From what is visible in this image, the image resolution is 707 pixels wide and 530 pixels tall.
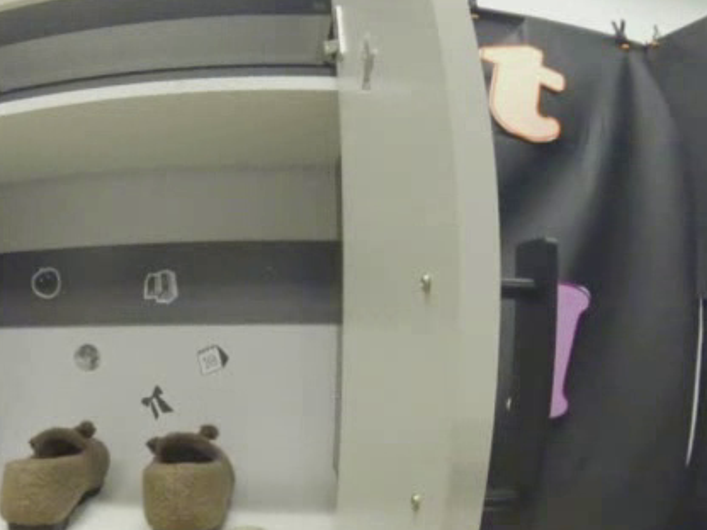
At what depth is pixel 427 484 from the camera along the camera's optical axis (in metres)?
0.197

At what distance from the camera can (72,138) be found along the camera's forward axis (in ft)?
1.691

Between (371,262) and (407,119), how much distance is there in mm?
110

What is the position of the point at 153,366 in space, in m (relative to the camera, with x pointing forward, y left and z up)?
(0.676, 0.265, -0.148)

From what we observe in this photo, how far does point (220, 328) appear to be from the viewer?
2.277 feet

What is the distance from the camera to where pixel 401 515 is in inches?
8.89

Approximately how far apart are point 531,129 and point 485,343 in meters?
1.028

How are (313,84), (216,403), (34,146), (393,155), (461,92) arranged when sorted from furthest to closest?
(216,403) > (34,146) > (313,84) > (393,155) > (461,92)

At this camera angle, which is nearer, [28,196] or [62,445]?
[62,445]

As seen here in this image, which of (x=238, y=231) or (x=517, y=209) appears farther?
(x=517, y=209)

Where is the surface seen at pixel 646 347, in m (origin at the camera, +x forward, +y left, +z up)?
(1.027, -0.631, -0.154)

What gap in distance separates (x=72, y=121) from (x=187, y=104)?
11.9 centimetres

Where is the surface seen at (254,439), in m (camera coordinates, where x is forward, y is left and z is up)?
(0.675, 0.129, -0.261)

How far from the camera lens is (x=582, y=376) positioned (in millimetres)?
1023

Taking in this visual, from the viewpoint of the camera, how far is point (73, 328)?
0.668 metres

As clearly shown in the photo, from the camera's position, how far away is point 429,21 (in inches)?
8.02

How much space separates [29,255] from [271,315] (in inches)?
14.15

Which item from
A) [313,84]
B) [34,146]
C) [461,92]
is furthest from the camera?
[34,146]

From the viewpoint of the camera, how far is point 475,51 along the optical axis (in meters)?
0.194

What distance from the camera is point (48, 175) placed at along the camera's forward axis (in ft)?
2.149

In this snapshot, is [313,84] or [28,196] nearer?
[313,84]

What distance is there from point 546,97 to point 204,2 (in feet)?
2.684

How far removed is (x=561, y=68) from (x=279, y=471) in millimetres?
1111
